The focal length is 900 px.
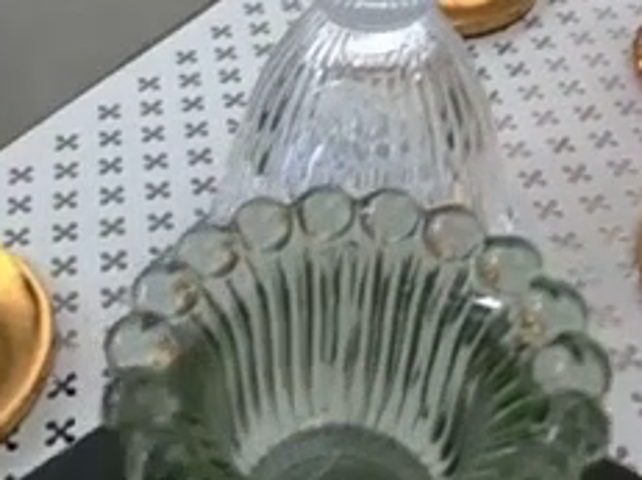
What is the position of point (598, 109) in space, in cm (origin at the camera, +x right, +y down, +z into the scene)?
(7.2, -3.4, 24.5)

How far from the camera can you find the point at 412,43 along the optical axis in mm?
174

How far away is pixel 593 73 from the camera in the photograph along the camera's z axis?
257mm

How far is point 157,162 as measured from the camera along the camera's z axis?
0.23m

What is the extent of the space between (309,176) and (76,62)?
196.3cm

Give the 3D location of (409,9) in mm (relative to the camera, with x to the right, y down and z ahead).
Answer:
(16, -41, 168)

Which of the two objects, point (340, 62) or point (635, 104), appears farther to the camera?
point (635, 104)

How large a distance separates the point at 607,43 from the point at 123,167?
0.14 m

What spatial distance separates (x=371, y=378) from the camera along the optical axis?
10.6 centimetres

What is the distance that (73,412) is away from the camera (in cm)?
17.3

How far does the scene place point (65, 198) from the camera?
0.22 metres

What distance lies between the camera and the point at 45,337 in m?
0.18

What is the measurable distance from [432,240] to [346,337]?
16mm

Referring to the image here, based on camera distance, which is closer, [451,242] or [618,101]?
[451,242]

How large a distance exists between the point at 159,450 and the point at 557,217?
0.518 feet

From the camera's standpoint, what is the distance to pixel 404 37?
172 mm

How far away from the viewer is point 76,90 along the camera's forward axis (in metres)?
1.95

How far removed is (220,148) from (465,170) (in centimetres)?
7.1

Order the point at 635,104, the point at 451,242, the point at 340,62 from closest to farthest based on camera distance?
the point at 451,242
the point at 340,62
the point at 635,104

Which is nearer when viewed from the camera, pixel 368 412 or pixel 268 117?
pixel 368 412

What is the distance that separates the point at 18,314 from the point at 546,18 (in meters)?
0.18

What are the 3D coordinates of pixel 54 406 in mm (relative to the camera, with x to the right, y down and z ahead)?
(-53, 33, 174)

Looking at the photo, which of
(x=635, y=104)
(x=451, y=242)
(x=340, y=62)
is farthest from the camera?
(x=635, y=104)
